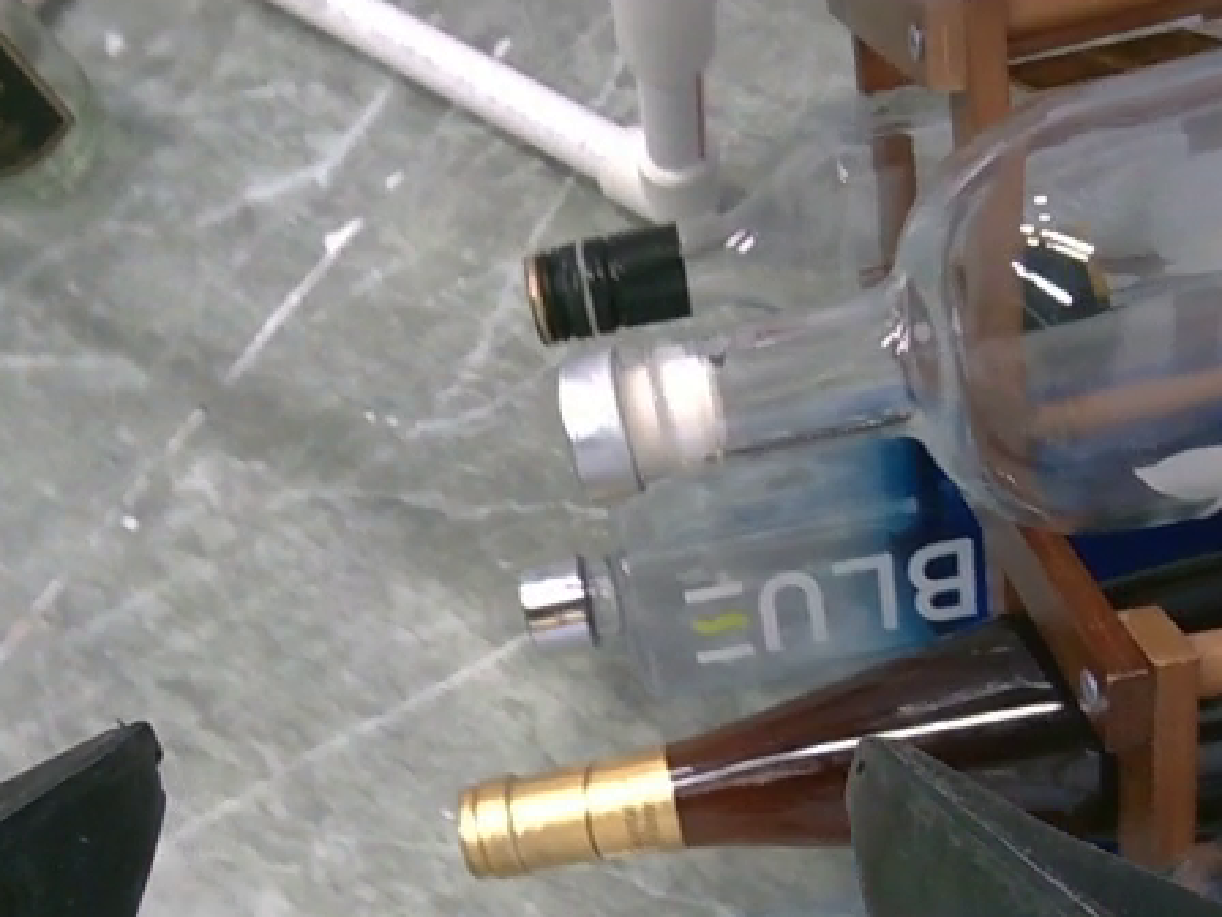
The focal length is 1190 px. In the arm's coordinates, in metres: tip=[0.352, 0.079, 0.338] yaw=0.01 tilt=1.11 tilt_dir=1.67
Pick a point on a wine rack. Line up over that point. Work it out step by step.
Wine rack: at (969, 39)
Where the gripper would land: (647, 825)
Gap right in the image ≈ 0.085 m
Gap up in the image ≈ 0.170 m
Image right, in the arm's axes = (cos(yaw), sin(yaw)) = (cos(0.01), sin(0.01)) = (1.000, 0.010)
Image up, in the arm's axes = (-sin(yaw), cos(yaw)) = (-0.010, 1.000)
Move = gap right * image right + gap up * image up = 0.085 * (1.000, 0.010) + 0.170 * (-0.010, 1.000) = (0.083, 0.171) m
Target = tip + move = (0.352, 0.079) + (0.083, 0.171) = (0.435, 0.250) m
Distance to move = sqrt(0.083^2 + 0.171^2) = 0.190 m
Lined up before moving (within 0.02 m)? 0.190 >= 0.02, so no
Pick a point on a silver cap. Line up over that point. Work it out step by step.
Silver cap: at (552, 588)
Where the gripper would land: (647, 825)
Gap right in the image ≈ -0.038 m
Gap up in the image ≈ 0.083 m
Image right, in the arm's axes = (cos(yaw), sin(yaw)) = (cos(0.01), sin(0.01)) = (1.000, 0.010)
Image up, in the arm's axes = (-sin(yaw), cos(yaw)) = (-0.010, 1.000)
Move = gap right * image right + gap up * image up = -0.038 * (1.000, 0.010) + 0.083 * (-0.010, 1.000) = (-0.039, 0.083) m
Target = tip + move = (0.352, 0.079) + (-0.039, 0.083) = (0.313, 0.162) m
Distance to move = sqrt((-0.039)^2 + 0.083^2) = 0.092 m
Lined up before moving (within 0.02 m)? 0.092 >= 0.02, so no
